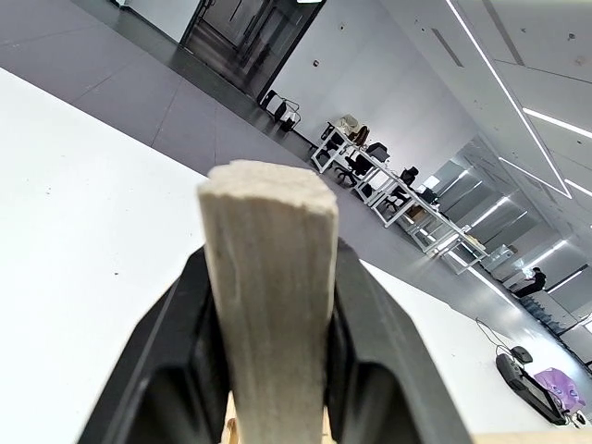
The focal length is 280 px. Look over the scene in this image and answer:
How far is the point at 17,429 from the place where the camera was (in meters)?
0.15

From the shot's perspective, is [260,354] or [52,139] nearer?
[260,354]

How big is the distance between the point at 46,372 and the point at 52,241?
11.2 centimetres

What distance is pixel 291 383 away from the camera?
0.229 ft

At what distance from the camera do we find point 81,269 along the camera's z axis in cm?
23.4

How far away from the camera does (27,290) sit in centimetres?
19.8

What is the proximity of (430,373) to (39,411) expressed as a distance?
217mm

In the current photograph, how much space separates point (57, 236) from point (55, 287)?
5.3 centimetres

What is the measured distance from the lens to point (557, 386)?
766 millimetres

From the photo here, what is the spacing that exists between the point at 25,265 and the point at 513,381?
942mm

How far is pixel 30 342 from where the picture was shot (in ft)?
0.59

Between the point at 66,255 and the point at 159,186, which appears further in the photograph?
the point at 159,186

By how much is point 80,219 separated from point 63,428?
0.18 m

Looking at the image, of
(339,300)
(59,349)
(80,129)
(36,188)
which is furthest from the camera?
(80,129)

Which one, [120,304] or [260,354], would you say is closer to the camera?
[260,354]

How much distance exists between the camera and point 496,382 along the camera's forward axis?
660 millimetres

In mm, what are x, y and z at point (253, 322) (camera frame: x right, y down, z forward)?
(-10, 19, 62)

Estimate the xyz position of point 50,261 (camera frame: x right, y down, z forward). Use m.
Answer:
(-0.196, 0.020, 0.223)

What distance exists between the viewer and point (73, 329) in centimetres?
20.0

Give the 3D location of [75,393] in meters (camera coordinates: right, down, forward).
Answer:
(-0.139, 0.100, 0.175)

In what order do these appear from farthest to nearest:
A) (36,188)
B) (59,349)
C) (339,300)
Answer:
(36,188) > (59,349) > (339,300)

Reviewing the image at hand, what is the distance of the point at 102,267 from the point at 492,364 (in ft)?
2.98

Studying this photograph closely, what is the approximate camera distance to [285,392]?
0.234ft
